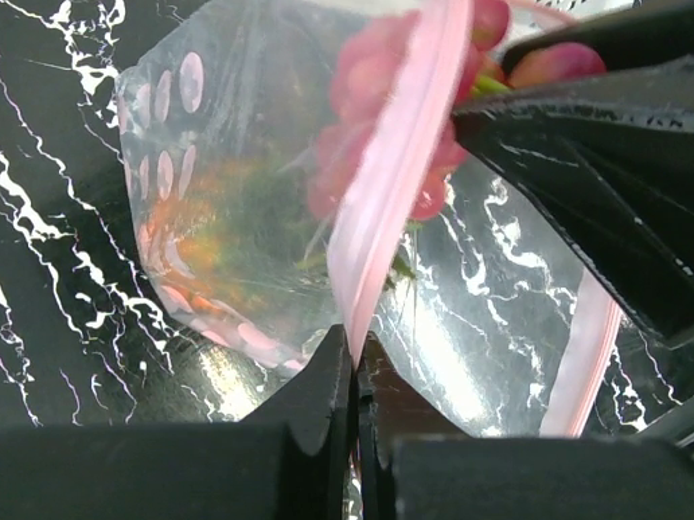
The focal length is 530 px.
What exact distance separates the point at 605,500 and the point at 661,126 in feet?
0.270

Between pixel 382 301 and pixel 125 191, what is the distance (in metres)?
0.211

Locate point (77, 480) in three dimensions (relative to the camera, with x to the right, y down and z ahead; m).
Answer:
(-0.017, 0.014, 0.032)

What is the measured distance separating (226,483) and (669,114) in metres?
0.092

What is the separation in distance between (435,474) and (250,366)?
388mm

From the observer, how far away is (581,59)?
123mm

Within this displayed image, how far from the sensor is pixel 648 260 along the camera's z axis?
117 millimetres

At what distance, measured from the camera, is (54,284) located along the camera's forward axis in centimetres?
39.8

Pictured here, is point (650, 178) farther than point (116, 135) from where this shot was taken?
No

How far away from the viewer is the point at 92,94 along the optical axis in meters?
0.396

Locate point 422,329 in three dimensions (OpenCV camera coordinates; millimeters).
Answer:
(60, 55, 412)

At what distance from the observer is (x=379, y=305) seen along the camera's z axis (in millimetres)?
410

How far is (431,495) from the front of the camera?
0.032m

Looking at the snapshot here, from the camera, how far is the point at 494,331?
41.4 cm

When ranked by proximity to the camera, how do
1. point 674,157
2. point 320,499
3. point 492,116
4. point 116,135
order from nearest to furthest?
point 320,499 → point 674,157 → point 492,116 → point 116,135

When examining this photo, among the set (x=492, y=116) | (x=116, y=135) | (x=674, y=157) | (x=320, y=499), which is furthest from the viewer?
(x=116, y=135)

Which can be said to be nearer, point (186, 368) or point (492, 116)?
point (492, 116)

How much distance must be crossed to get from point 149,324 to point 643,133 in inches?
14.75

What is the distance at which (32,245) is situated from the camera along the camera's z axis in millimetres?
396

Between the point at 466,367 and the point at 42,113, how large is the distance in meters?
0.375

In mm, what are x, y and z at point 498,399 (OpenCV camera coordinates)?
(122, 113, 416)

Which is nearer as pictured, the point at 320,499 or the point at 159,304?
the point at 320,499

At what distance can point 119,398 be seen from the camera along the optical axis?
0.402 meters
